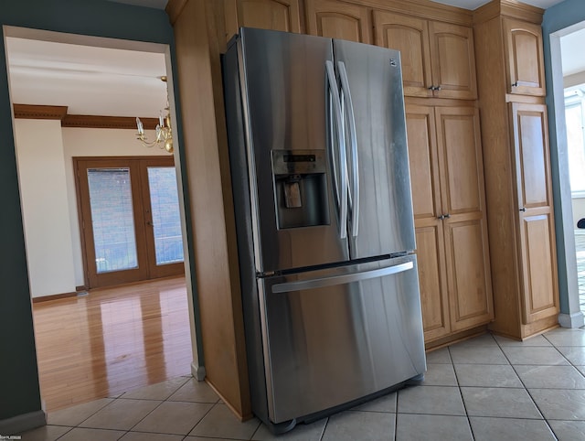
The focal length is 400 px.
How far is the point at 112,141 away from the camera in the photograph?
6449mm

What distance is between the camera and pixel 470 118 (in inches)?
113

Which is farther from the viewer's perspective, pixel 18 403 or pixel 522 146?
pixel 522 146

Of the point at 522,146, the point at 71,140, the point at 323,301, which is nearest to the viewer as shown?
the point at 323,301

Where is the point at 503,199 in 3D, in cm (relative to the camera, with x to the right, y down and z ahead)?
(147, -14, 281)

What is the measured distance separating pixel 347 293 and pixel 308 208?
459 millimetres

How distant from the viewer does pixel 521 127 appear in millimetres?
2811

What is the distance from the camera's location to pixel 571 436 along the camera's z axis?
5.55 ft

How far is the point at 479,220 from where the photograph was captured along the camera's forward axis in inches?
113

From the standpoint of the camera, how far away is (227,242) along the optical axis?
6.57 ft

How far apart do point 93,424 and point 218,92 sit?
185 centimetres

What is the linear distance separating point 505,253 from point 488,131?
0.87 m

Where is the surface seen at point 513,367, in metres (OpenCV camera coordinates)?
(1.31, 0.87, 2.39)

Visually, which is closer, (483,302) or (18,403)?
(18,403)

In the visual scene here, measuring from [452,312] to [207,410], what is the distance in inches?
66.4

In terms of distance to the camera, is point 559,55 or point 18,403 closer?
point 18,403

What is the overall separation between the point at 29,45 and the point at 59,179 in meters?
2.67

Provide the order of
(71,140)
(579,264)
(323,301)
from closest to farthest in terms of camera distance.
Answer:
(323,301) → (579,264) → (71,140)

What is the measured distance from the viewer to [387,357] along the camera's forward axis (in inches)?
82.5

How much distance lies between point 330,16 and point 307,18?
0.17 m

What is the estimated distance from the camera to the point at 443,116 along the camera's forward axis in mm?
2738

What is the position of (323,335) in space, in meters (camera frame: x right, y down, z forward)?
(0.15, 0.55, 1.92)

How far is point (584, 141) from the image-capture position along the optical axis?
7.61 meters
